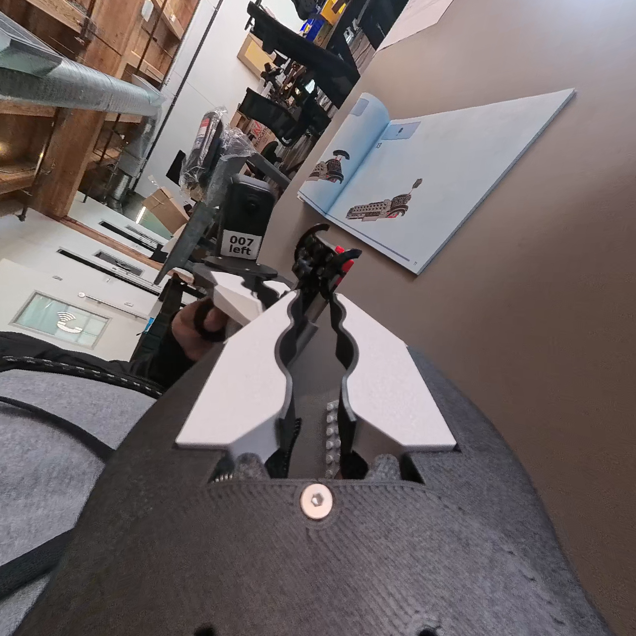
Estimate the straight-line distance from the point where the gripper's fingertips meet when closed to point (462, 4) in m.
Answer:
0.393

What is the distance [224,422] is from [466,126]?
258mm

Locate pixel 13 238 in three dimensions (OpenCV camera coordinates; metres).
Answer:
(-4.471, -1.163, 3.912)

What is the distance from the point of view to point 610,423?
0.088m

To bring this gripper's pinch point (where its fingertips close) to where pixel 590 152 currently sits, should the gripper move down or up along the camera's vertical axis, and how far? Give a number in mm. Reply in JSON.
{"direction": "up", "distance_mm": 64}

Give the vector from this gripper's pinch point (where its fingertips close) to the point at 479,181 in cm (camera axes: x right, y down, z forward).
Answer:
(10.5, -7.3, 1.8)

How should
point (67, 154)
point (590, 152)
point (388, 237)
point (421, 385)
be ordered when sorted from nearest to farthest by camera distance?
point (421, 385), point (590, 152), point (388, 237), point (67, 154)

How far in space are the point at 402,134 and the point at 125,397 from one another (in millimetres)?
381

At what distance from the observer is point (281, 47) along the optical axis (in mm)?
1066

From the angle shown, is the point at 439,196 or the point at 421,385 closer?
the point at 421,385

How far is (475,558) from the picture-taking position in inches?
1.74

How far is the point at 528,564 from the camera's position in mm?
47

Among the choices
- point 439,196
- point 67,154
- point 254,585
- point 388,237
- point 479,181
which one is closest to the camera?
point 254,585

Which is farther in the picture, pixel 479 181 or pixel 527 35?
pixel 527 35

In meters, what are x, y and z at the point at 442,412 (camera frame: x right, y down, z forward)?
(0.034, 0.026, 0.073)

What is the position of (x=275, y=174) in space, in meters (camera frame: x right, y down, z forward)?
(-0.274, -0.935, 1.733)

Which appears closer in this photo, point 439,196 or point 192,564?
point 192,564

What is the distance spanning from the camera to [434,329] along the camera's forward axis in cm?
15.3

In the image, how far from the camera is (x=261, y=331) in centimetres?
10.1

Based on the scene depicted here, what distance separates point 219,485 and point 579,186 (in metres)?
0.186

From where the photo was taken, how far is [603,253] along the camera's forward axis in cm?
10.8

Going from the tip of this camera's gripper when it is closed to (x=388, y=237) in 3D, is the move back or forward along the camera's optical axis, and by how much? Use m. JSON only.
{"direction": "forward", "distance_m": 0.066}

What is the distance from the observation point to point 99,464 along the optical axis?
19.7 cm

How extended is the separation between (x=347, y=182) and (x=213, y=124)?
1552 millimetres

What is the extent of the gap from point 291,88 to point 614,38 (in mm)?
3612

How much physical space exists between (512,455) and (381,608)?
4.5 centimetres

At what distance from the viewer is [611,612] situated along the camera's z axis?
73 millimetres
